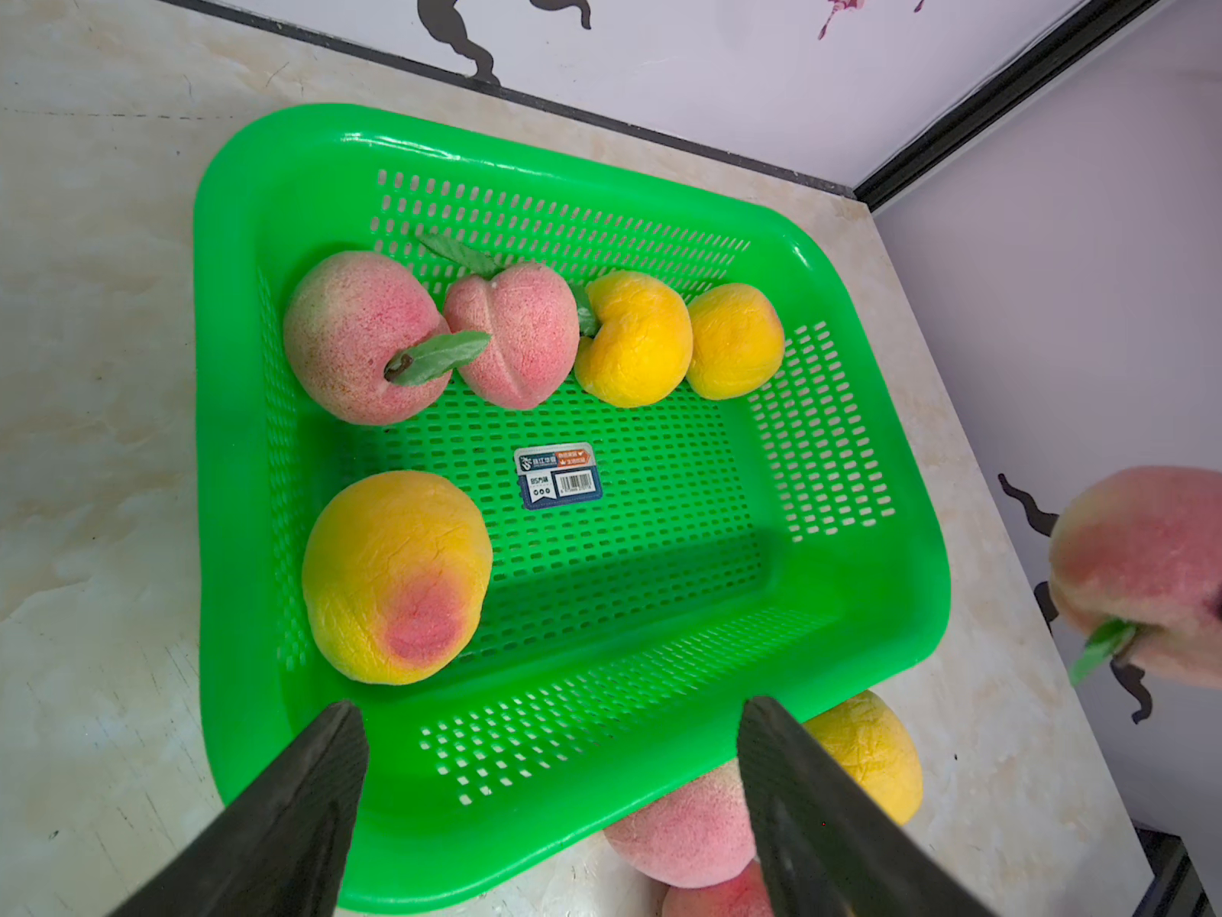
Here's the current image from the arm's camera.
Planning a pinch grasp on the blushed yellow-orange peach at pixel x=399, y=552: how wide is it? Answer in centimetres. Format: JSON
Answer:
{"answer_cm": 6.7}
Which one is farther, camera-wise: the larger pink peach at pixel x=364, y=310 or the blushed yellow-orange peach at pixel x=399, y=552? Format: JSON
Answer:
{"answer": "larger pink peach"}
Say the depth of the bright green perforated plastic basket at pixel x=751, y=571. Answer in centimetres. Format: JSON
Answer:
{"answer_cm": 35.5}
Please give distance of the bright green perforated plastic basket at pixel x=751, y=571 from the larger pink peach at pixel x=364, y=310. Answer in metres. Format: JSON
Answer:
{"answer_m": 0.294}
